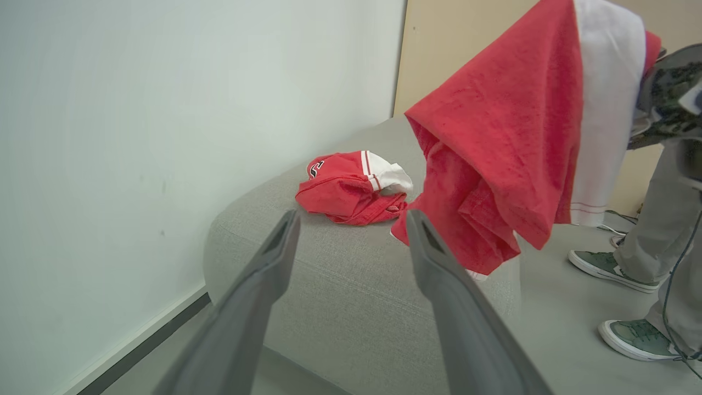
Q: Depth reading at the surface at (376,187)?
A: 43.5 cm
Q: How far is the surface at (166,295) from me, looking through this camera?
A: 55.7 cm
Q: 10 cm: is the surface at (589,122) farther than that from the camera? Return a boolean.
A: True
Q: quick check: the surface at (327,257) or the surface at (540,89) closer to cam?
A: The surface at (540,89)
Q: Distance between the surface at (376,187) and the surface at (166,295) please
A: 51.9 cm
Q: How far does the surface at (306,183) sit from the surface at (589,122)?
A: 34.8 cm
